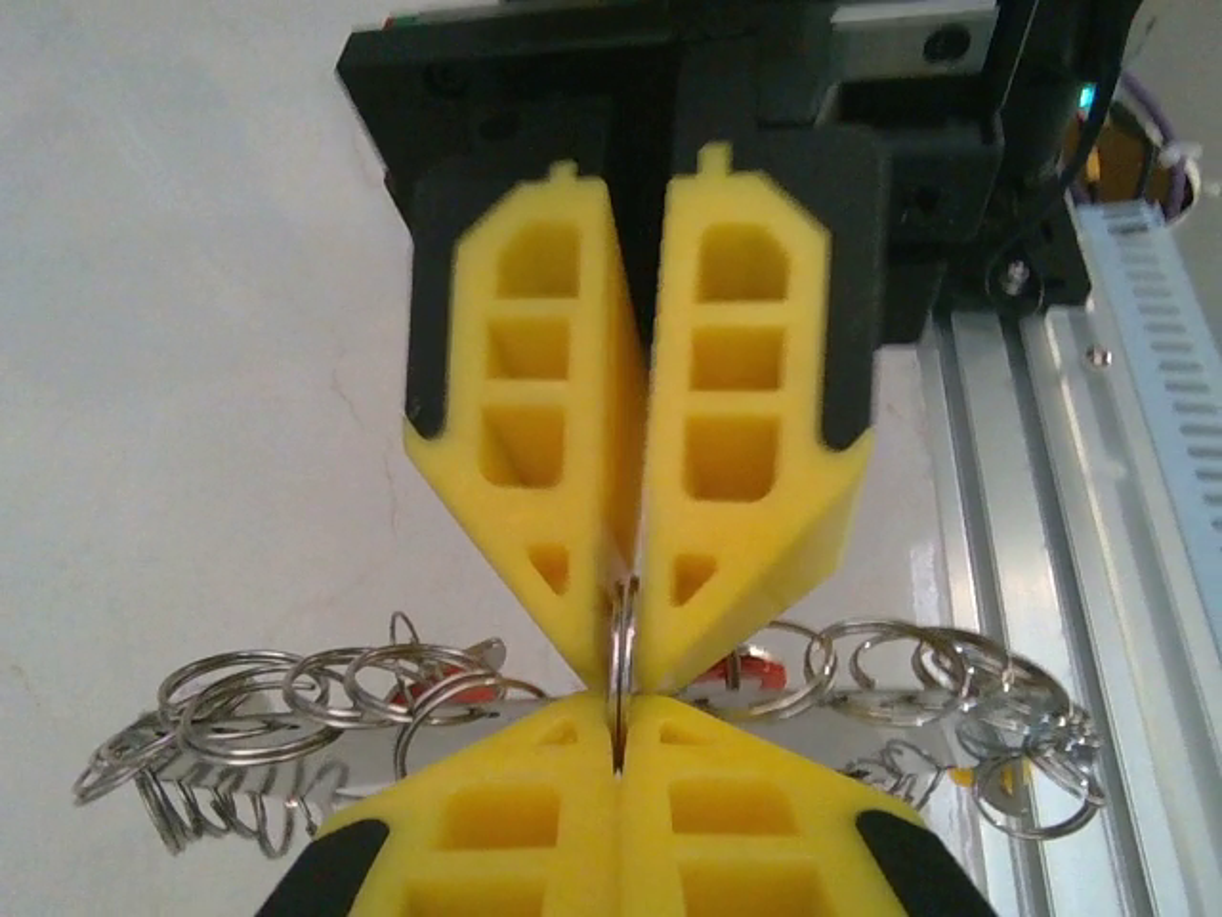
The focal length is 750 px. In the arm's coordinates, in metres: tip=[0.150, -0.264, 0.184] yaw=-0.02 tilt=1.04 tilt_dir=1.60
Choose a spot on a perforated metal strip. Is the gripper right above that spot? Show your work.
Perforated metal strip: at (1173, 358)
Going straight down, the gripper lands at: (667, 869)
Error right in the image ≈ 0.228 m
Error up in the image ≈ 0.193 m
Image right, in the arm's axes = (cos(yaw), sin(yaw)) = (cos(-0.02), sin(-0.02)) = (1.000, -0.020)
Image up, in the arm's axes = (-sin(yaw), cos(yaw)) = (0.020, 1.000)
Move = error right × image right + error up × image up = 0.228 × (1.000, -0.020) + 0.193 × (0.020, 1.000) = (0.232, 0.188) m
New position = tip + move = (0.150, -0.264) + (0.232, 0.188) = (0.382, -0.076) m
Distance to move = √(0.232² + 0.188²) = 0.299 m
Lined up (within 0.02 m)? 0.299 ≥ 0.02, so no
